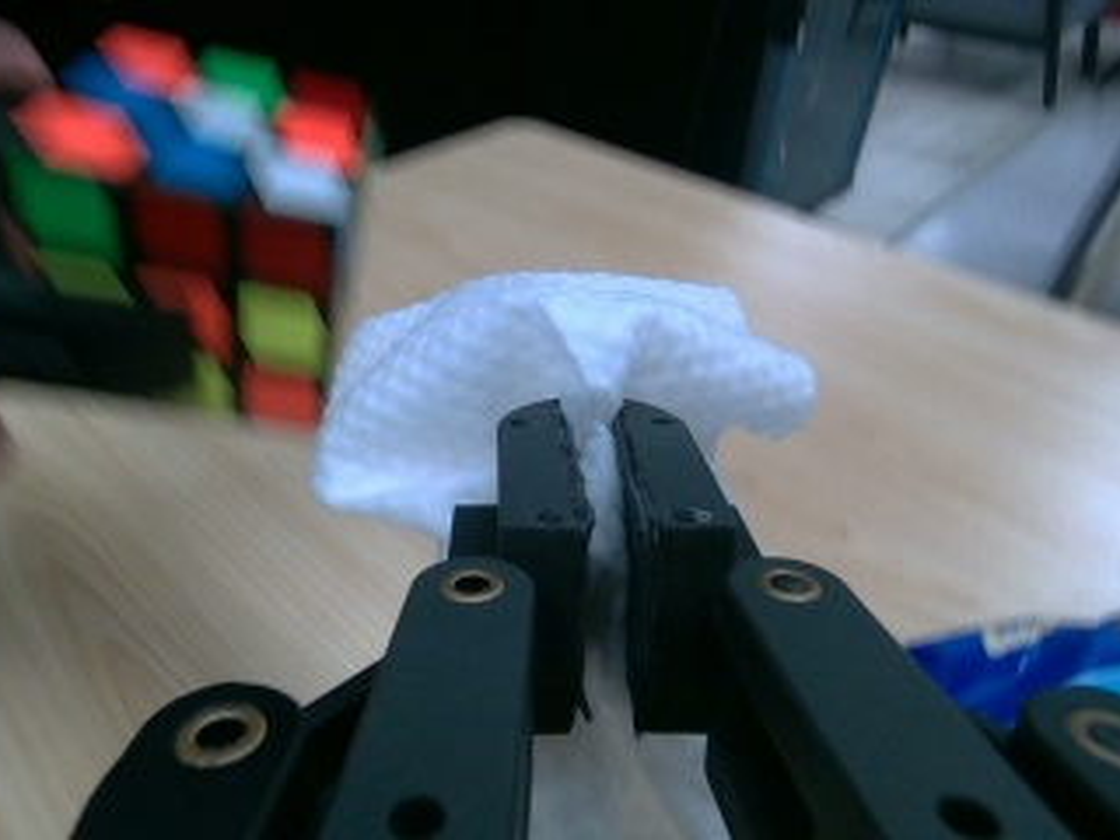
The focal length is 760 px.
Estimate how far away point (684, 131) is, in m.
1.341
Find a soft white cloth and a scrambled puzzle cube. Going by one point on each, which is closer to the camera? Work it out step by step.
Soft white cloth: at (589, 341), depth ≈ 11.1 cm
Scrambled puzzle cube: at (187, 173), depth ≈ 13.4 cm
Comparison: 11.1 < 13.4
Closer: soft white cloth
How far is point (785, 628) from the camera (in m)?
0.063
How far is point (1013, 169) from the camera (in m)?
2.285
